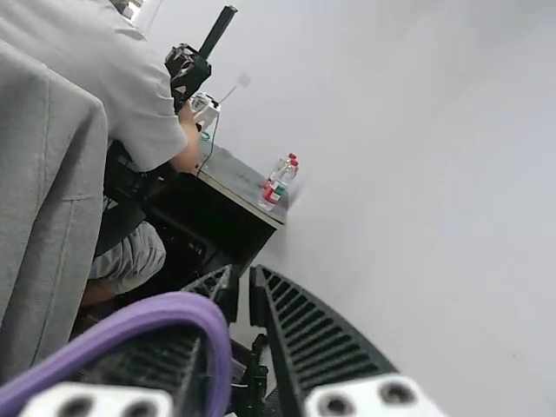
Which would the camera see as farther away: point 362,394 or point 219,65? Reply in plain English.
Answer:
Probably point 219,65.
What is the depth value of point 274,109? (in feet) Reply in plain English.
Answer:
Maybe 5.6 feet.
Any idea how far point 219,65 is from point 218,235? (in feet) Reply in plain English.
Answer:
The distance is about 2.4 feet.
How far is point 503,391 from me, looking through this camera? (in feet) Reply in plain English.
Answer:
Roughly 1.9 feet.
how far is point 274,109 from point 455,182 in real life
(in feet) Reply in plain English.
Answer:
~3.2 feet
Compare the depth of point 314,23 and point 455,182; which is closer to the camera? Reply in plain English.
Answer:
That would be point 455,182.
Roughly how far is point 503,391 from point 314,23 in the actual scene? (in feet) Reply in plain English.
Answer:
4.8 feet
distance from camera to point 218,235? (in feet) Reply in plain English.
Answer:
About 5.6 feet from the camera.
